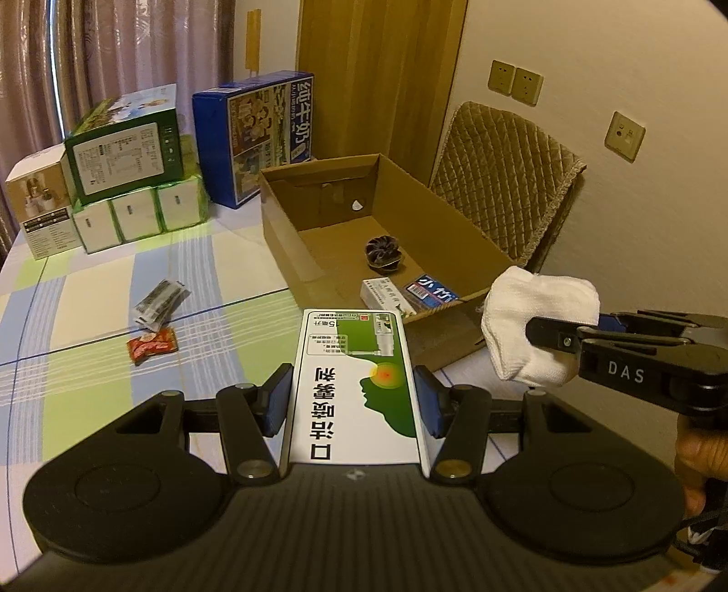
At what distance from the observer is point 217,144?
1.742 feet

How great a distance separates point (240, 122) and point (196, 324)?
0.357 meters

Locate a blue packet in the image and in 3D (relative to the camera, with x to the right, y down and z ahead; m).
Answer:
(432, 293), at (0.105, 0.006, 0.453)

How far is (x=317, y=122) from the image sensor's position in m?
0.791

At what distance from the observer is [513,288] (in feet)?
0.711

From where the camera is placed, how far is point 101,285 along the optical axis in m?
0.440

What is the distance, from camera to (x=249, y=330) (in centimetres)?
42.4

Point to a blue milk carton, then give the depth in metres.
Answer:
(260,136), 0.591 metres

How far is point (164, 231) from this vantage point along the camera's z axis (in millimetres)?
546

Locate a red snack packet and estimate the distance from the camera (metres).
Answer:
(153, 346), 0.368 metres

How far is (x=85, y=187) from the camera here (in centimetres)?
41.5

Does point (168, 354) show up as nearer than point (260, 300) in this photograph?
Yes

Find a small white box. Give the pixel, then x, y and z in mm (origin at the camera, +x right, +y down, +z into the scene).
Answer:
[385,296], at (39, 9, 444)

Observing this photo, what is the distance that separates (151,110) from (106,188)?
0.150 m

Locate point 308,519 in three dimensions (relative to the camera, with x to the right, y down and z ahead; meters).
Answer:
(-0.008, 0.039, 0.047)

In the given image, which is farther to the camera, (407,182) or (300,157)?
(300,157)

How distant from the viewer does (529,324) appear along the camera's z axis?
20.2 centimetres

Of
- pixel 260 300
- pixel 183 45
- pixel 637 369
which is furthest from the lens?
pixel 183 45

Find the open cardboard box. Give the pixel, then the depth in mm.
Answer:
[437,223], 475 mm

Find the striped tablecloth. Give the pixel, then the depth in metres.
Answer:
(91,364), 0.342 metres

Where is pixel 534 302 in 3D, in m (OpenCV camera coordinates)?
(0.120, 0.009, 0.204)

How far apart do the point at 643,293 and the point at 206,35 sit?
1.758m

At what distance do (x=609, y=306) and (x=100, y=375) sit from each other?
1017mm
